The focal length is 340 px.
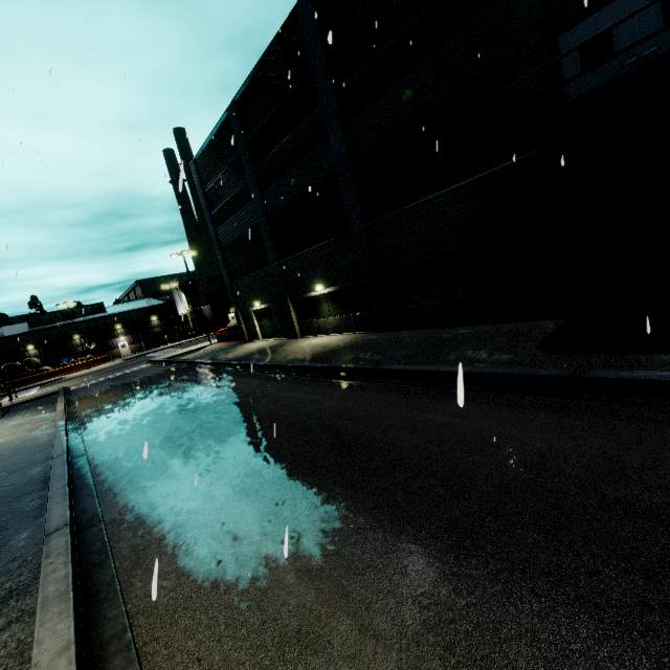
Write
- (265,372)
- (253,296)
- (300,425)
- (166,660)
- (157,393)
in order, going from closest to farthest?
(166,660), (300,425), (265,372), (157,393), (253,296)

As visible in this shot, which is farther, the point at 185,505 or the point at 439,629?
the point at 185,505

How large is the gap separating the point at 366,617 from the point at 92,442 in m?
11.3

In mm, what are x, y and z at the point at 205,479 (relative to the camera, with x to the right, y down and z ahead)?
(-2429, 2724, 6293)

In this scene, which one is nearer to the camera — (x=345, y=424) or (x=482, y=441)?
(x=482, y=441)

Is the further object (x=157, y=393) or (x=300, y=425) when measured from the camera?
(x=157, y=393)

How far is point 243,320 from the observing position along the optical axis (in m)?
28.5

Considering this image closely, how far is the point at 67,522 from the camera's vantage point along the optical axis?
17.8ft

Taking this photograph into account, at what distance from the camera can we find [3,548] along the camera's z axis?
607 centimetres

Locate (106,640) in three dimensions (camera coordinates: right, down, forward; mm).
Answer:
(-2282, 3044, 3342)

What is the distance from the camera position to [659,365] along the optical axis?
650 centimetres

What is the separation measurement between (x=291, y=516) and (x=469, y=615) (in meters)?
2.51

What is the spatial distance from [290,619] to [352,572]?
715 millimetres

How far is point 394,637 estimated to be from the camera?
2.76m

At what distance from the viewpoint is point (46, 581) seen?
411 cm

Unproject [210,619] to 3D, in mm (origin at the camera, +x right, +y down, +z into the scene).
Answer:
(-1243, 2847, 3355)

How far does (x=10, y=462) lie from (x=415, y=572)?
1430 centimetres

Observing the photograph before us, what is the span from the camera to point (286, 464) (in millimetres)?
6098

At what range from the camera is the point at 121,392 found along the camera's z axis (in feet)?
64.9

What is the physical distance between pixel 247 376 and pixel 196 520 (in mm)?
10029

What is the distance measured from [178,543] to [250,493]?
3.85ft

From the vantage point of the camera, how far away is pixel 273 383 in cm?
1234

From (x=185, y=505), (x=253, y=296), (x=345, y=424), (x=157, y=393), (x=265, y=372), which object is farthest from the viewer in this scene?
(x=253, y=296)
